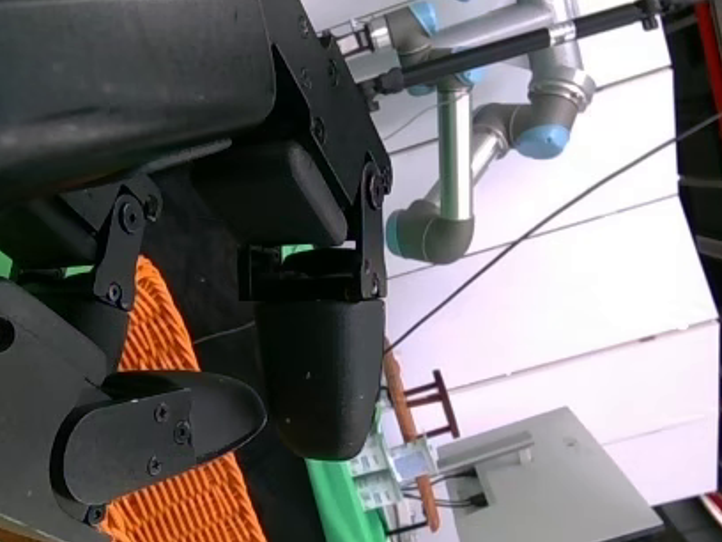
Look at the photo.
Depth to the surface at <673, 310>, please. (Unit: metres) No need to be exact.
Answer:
About 2.14 metres.
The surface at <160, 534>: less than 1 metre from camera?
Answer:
yes
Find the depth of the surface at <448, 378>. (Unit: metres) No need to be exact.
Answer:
I'd say 2.20 metres.
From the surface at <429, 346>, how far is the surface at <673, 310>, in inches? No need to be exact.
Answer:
It comes to 29 inches.
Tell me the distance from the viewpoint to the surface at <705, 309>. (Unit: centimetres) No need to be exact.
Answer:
About 213 centimetres from the camera.
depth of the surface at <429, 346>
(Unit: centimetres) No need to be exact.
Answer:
The depth is 218 centimetres.
